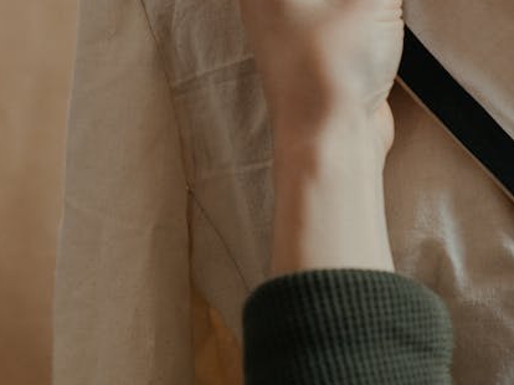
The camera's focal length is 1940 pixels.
Where along the depth axis is the point at 90,70, counting from the camera in centimetres? Reply in plain English.
The range from the camera to the point at 90,70 is 99.4 cm.
Tell me how far into the scene the ribbed knit cuff located at 347,354 sits, measured from the camera. (in centimetres) Reply in plain English.
The ribbed knit cuff located at 347,354 is at a depth of 82.6 cm.
What distance separates the jacket lapel located at 509,16 from the camera in centimetres? Reply in plain English.
The distance from the camera to the jacket lapel located at 509,16 is 96.4 cm.
distance camera the point at 445,34
(in centimetres) Reply in plain English.
The distance from the camera to the point at 445,34 comes out to 95.8 cm.
camera to the point at 327,154 distance pls
(in centimetres) Reply in plain English.
The camera is separated from the point at 327,154 by 87.3 cm.
Does the point at 199,190 lie beyond 40 cm of the camera?
Yes.
The jacket lapel located at 509,16 to the ribbed knit cuff located at 347,354, how far in centimetres? Reply in plain English.
Between the jacket lapel located at 509,16 and the ribbed knit cuff located at 347,354, the distance is 21.4 cm.
Distance, the point at 90,70 to the point at 199,190 in centimetres? Reply in plain English.
Going straight from the point at 90,70 to the point at 199,190 covers 8.3 cm.
